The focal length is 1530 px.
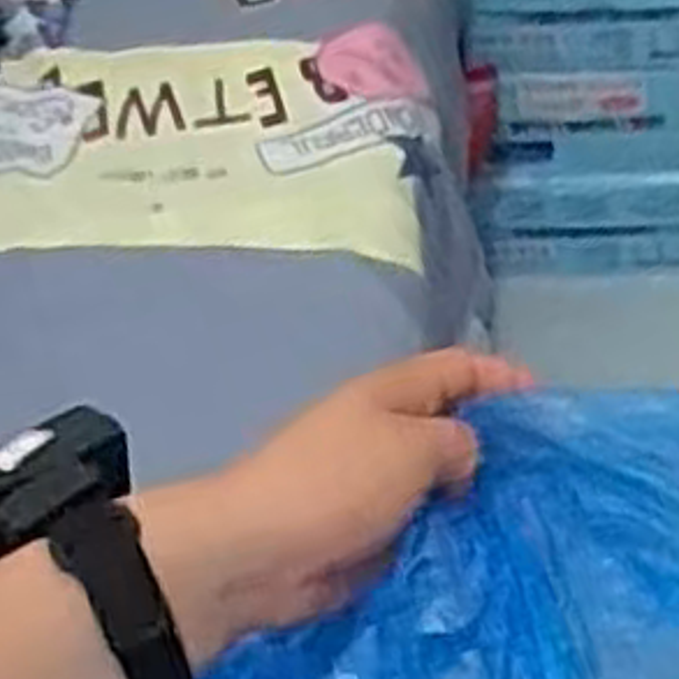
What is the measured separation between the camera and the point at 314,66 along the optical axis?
3.000ft

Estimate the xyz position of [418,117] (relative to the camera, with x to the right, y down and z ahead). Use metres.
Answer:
(0.048, -0.136, 0.927)

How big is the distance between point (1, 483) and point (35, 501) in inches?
0.57

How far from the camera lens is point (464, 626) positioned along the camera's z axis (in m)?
0.521

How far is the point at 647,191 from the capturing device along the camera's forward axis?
4.199ft

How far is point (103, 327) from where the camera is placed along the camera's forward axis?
82.1 centimetres

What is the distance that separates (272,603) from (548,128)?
0.785 meters

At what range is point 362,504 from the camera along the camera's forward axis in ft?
1.736

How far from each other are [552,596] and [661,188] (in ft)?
2.653

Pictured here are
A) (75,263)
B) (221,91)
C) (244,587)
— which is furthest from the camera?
(221,91)

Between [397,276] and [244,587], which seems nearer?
[244,587]

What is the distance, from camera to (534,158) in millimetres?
1262

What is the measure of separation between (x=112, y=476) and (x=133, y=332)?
12.32 inches

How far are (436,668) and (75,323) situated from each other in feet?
1.200

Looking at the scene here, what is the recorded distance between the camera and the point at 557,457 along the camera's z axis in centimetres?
55.4

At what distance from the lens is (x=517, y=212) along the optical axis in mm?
1301

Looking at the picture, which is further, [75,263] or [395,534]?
[75,263]

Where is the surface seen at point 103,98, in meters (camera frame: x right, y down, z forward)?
(-0.142, -0.145, 0.917)

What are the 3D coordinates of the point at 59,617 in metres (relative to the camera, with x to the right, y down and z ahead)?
(-0.083, 0.082, 0.471)

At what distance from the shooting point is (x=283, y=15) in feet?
3.285

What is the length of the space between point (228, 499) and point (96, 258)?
13.50 inches

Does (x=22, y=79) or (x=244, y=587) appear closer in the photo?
(x=244, y=587)

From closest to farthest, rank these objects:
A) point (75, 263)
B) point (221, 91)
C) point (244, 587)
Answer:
point (244, 587) → point (75, 263) → point (221, 91)
